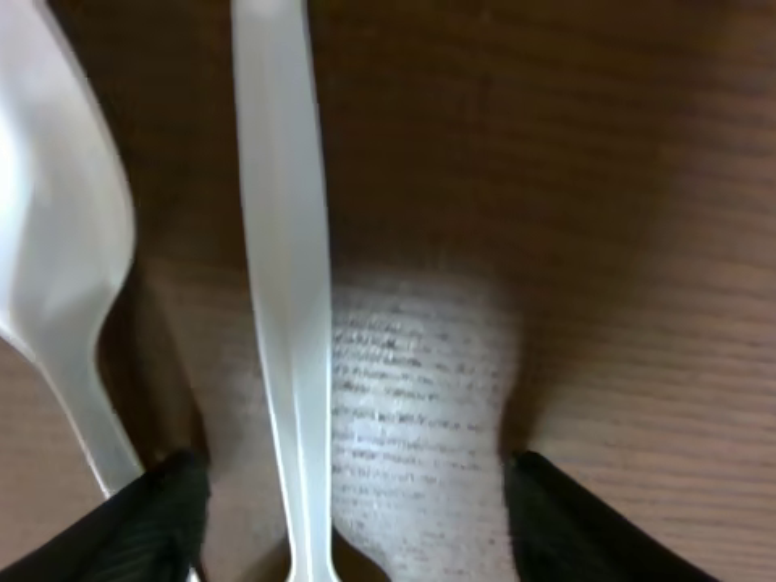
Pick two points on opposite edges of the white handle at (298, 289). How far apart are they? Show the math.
Actual size ≈ 1.2 cm
Endpoints: (252, 293), (328, 287)
Size in pixels = √((328 - 252)² + (293 - 287)²) = 76 px
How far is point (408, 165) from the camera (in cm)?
7.2
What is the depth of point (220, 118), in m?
0.068
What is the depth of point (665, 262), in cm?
8.0
